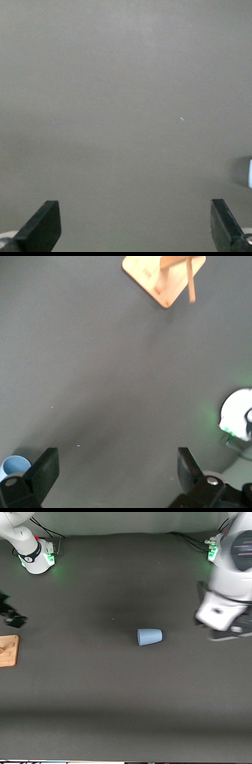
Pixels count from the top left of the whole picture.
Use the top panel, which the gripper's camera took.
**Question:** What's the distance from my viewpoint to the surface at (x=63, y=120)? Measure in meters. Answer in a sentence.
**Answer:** Seen from the camera, the surface at (x=63, y=120) lies at a depth of 0.604 meters.

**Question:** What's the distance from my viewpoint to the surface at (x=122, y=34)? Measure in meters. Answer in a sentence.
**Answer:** Seen from the camera, the surface at (x=122, y=34) lies at a depth of 0.519 meters.

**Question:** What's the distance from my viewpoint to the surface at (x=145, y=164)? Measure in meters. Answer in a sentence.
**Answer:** Seen from the camera, the surface at (x=145, y=164) lies at a depth of 0.554 meters.

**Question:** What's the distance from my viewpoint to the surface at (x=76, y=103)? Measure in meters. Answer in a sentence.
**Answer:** Seen from the camera, the surface at (x=76, y=103) lies at a depth of 0.584 meters.

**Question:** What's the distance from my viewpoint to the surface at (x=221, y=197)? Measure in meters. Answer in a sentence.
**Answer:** Seen from the camera, the surface at (x=221, y=197) lies at a depth of 0.510 meters.

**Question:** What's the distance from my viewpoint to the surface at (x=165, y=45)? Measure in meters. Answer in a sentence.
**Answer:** Seen from the camera, the surface at (x=165, y=45) lies at a depth of 0.493 meters.

